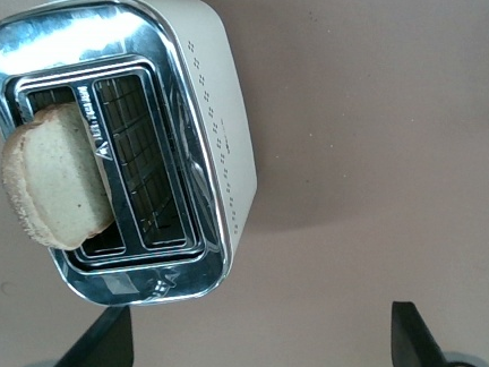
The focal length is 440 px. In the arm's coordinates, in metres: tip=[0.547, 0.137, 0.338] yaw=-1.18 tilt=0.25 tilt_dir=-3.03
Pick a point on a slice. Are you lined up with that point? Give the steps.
Slice: pixel (51, 173)
Spot straight below the gripper: (304, 100)
Gap right in the image ≈ -0.171 m
Gap up in the image ≈ -0.003 m
Image right, in the arm's axes = (cos(yaw), sin(yaw)) = (cos(-1.18), sin(-1.18)) = (0.381, -0.925)
Image up, in the arm's axes = (-sin(yaw), cos(yaw)) = (0.925, 0.381)
Move = gap right × image right + gap up × image up = -0.171 × (0.381, -0.925) + (-0.003) × (0.925, 0.381) = (-0.068, 0.157) m
Target = tip + move = (0.547, 0.137) + (-0.068, 0.157) = (0.479, 0.294) m
Length of the move = √((-0.068)² + 0.157²) = 0.171 m
Lined up (within 0.02 m)? 0.171 ≥ 0.02, so no
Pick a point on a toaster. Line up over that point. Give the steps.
Toaster: pixel (146, 68)
Spot straight below the gripper: (304, 100)
Gap right in the image ≈ -0.101 m
Gap up in the image ≈ 0.068 m
Image right, in the arm's axes = (cos(yaw), sin(yaw)) = (cos(-1.18), sin(-1.18)) = (0.381, -0.925)
Image up, in the arm's axes = (-sin(yaw), cos(yaw)) = (0.925, 0.381)
Move = gap right × image right + gap up × image up = -0.101 × (0.381, -0.925) + 0.068 × (0.925, 0.381) = (0.024, 0.119) m
Target = tip + move = (0.547, 0.137) + (0.024, 0.119) = (0.571, 0.256) m
Length of the move = √(0.024² + 0.119²) = 0.121 m
Lined up before moving (within 0.02 m)? 0.121 ≥ 0.02, so no
